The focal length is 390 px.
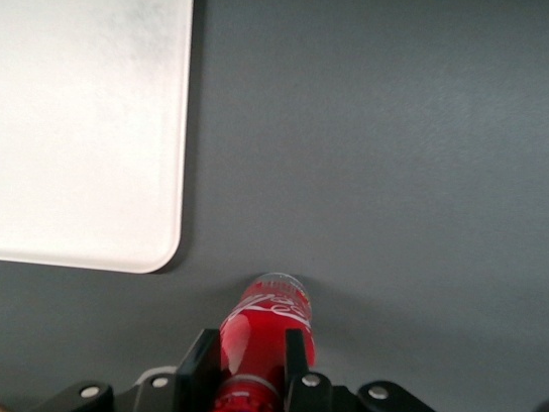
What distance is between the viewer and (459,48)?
30.2 centimetres

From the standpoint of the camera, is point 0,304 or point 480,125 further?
point 0,304

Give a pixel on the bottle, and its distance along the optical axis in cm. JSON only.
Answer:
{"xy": [266, 329], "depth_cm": 18.1}

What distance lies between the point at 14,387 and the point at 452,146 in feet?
1.405

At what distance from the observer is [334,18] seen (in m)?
0.307

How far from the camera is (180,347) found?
0.327 metres

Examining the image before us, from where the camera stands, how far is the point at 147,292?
0.326m

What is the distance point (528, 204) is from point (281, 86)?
0.706ft

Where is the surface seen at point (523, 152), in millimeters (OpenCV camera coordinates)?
(193, -41, 303)

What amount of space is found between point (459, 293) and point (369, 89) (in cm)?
17.8

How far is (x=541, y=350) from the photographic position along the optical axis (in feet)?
1.013

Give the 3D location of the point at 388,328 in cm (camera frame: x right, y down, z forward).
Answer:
(9.3, 10.0, 31.5)

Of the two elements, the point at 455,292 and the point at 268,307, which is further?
the point at 455,292

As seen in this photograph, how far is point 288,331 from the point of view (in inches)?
5.74

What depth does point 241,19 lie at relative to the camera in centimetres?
31.1

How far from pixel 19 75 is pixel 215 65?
0.167 m

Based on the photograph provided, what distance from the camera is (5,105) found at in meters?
0.326

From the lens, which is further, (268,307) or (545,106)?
(545,106)
